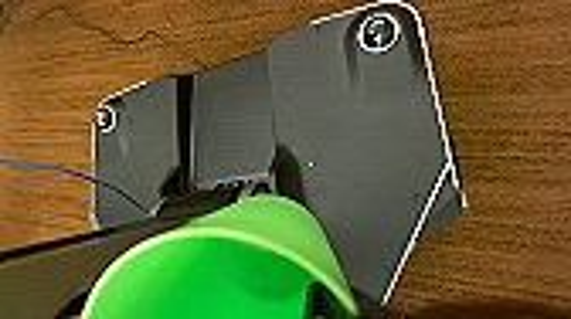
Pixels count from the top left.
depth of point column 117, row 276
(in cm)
10.8 cm

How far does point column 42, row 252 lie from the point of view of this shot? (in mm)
180 mm

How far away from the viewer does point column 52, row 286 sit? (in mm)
165 mm

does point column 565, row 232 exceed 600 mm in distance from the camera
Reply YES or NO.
NO

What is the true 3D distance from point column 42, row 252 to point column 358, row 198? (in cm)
33.5 cm

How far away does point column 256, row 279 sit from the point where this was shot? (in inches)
6.4 in

